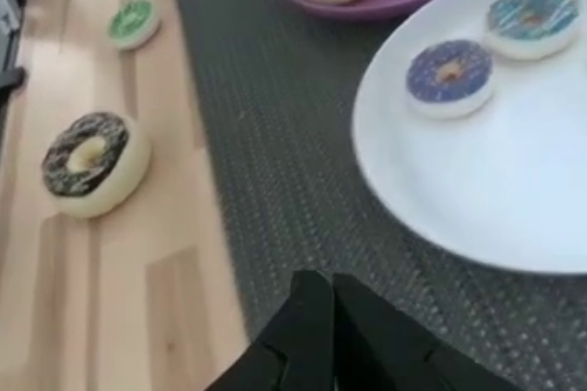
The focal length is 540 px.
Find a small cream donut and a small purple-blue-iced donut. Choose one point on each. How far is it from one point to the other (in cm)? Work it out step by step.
Small cream donut: at (96, 162), depth ≈ 36.7 cm
Small purple-blue-iced donut: at (450, 68), depth ≈ 29.6 cm
Difference in the image plane ≈ 22.4 cm
Depth difference = 36.7 − 29.6 = 7.1 cm
Total distance = √(difference in the image plane² + depth difference²) = √(22.4² + 7.1²) = 23.5 cm
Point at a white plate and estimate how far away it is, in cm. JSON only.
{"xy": [586, 180], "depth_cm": 25.1}
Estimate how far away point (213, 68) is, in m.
0.416
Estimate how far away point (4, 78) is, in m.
0.530
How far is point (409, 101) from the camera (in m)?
0.309
